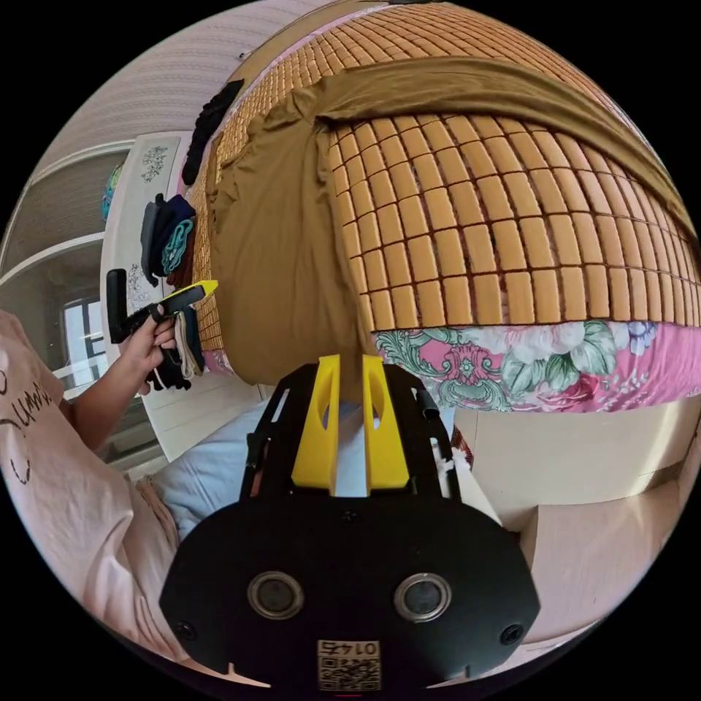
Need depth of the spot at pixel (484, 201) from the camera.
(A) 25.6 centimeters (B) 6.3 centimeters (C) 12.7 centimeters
C
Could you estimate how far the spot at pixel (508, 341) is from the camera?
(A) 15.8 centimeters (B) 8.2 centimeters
A
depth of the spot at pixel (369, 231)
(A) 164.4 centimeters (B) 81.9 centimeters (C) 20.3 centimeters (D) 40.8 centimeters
C
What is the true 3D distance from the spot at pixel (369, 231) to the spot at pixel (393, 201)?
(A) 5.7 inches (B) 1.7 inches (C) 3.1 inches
B
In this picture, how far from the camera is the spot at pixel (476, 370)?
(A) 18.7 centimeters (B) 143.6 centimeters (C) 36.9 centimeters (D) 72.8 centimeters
A
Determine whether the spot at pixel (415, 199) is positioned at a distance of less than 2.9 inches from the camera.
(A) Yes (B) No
B
